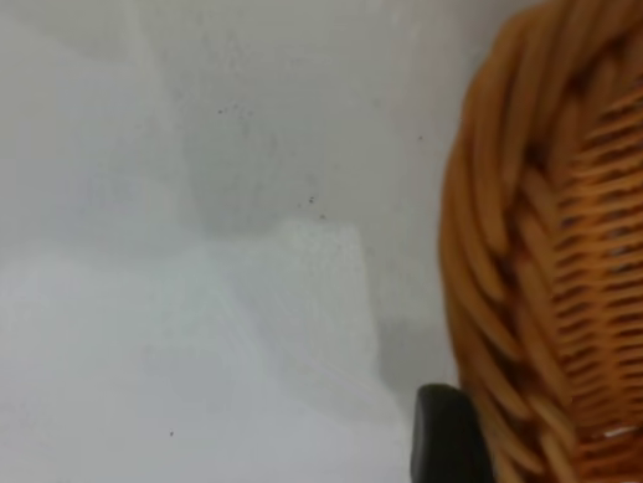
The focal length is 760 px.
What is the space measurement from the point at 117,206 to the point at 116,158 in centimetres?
1.3

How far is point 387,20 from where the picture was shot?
0.184 meters

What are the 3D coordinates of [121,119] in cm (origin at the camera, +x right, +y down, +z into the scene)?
(-4.8, -2.9, 18.4)

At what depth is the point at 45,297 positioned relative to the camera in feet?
0.661

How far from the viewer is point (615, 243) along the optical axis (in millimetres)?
194

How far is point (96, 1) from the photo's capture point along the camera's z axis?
172 mm

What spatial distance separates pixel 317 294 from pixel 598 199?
0.254 feet

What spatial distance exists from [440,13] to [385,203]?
0.049 m

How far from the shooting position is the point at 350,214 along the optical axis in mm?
204

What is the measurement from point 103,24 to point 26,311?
7.9 cm

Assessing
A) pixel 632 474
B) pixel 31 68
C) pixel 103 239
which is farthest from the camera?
pixel 632 474

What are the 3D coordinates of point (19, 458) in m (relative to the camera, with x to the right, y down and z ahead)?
(-0.090, 0.065, 0.223)

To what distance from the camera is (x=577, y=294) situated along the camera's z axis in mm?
202

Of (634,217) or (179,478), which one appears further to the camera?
(179,478)

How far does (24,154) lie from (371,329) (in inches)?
4.15

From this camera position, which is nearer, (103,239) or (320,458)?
(103,239)

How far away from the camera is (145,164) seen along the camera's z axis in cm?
19.0

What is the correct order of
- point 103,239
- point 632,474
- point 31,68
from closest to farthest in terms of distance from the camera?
point 31,68 < point 103,239 < point 632,474

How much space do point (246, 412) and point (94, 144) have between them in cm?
9.2

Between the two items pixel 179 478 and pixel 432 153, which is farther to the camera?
pixel 179 478

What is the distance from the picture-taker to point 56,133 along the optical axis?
0.184 metres

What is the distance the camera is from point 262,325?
21.5 cm

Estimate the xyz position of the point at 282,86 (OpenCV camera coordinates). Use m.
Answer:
(-0.010, -0.038, 0.187)
